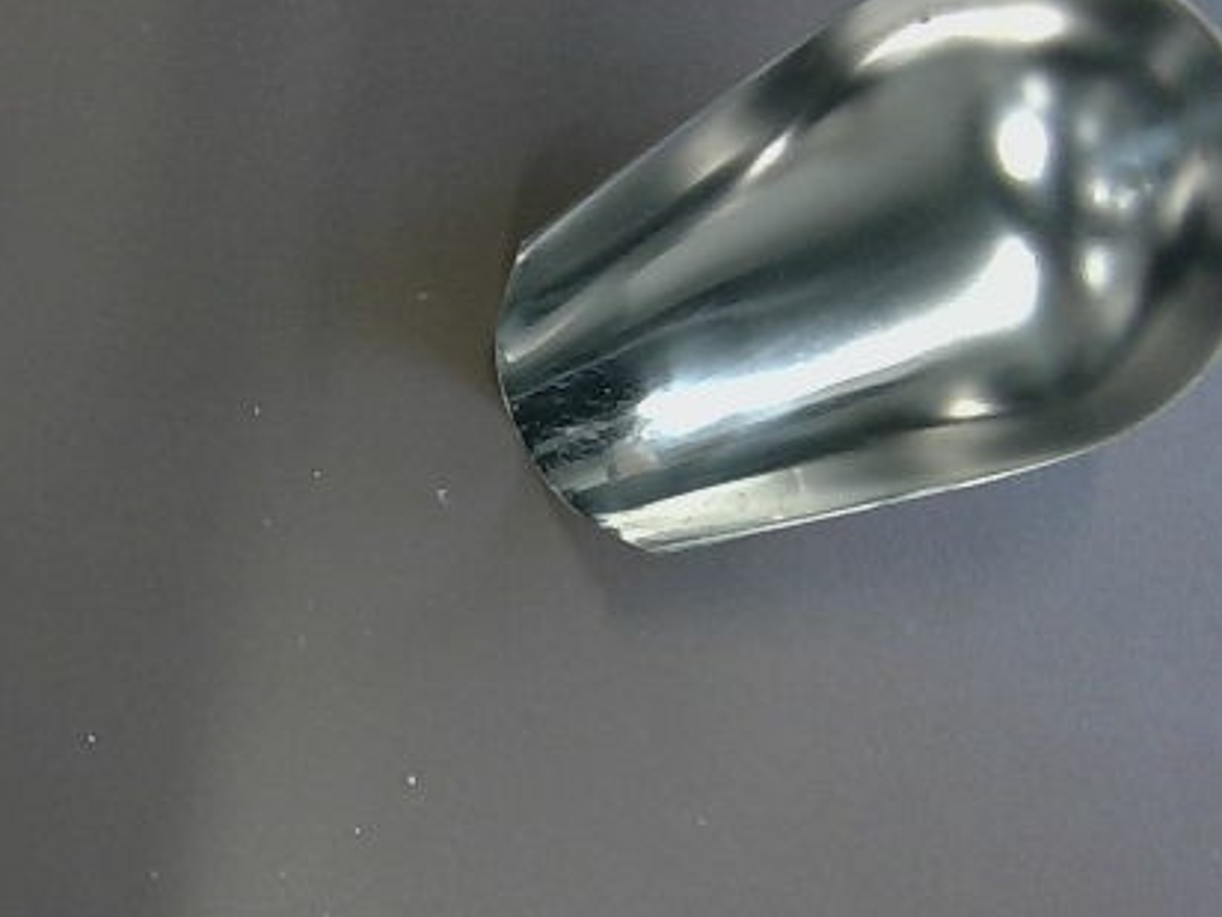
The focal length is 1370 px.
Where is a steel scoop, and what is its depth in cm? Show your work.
Position in the image: (909, 244)
Endpoints: (861, 3), (1016, 470)
Span in the image = sqrt((1016 - 861)^2 + (470 - 3)^2) = 492 px
Physical span ≈ 9.9 cm
Distance = focal length * physical span / span in the image = 1370 * 9.9 / 492 = 27.6 cm
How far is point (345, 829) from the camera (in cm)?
30.2
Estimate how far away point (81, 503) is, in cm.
29.6
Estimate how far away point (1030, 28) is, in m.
0.270
